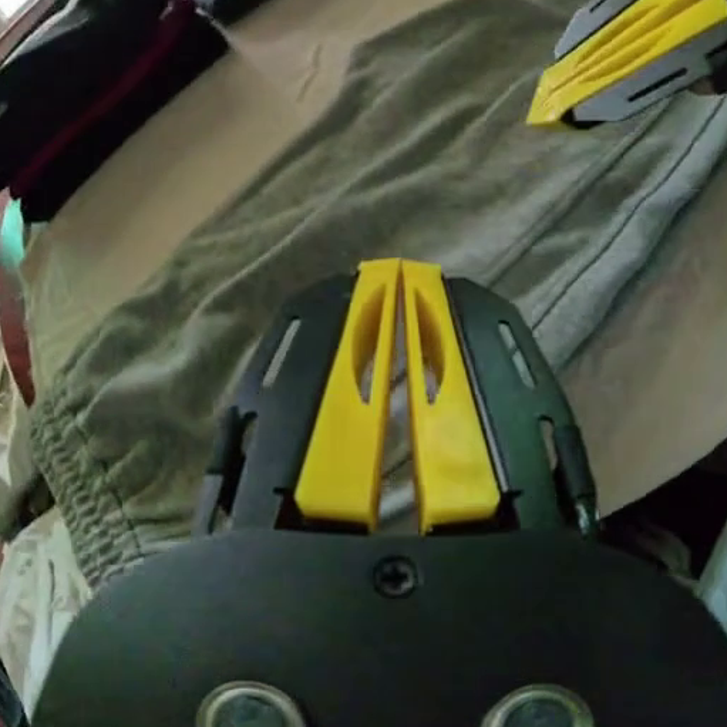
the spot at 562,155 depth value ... 0.28 meters
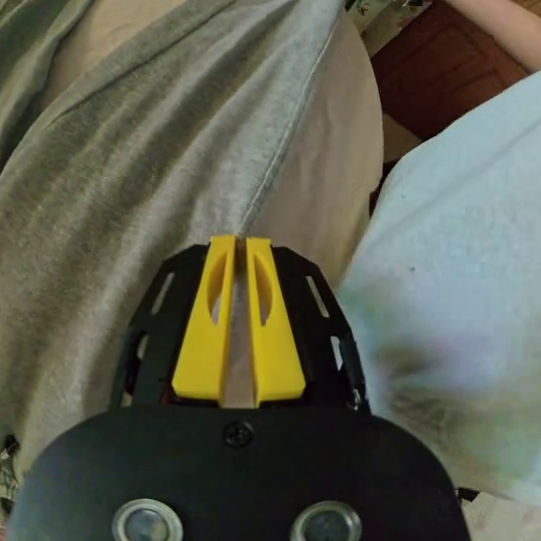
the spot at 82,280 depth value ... 0.20 meters
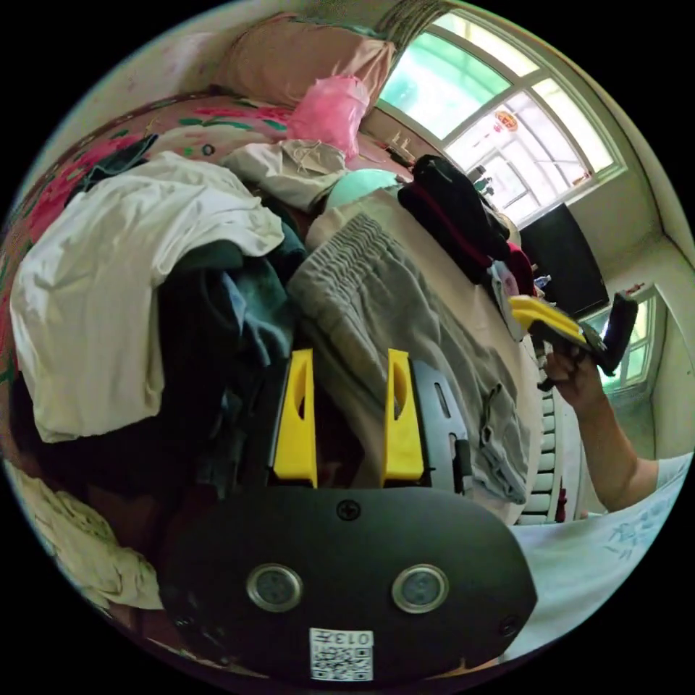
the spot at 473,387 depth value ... 0.42 meters
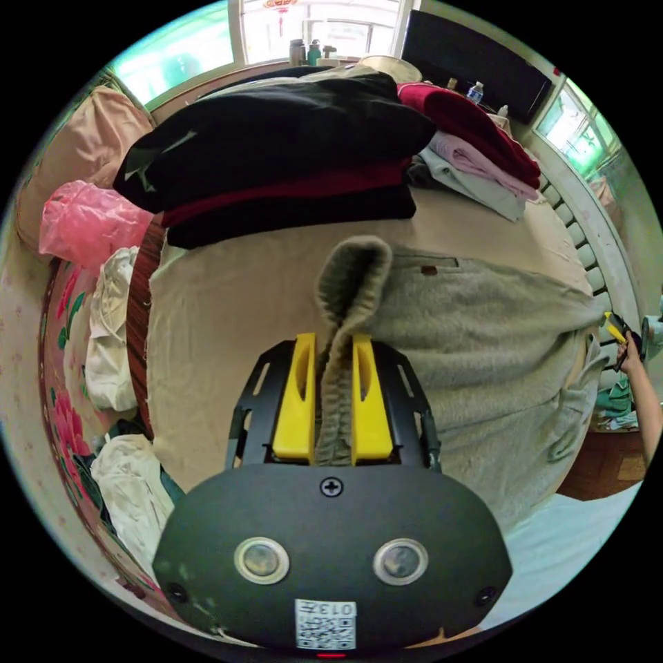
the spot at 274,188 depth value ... 0.23 meters
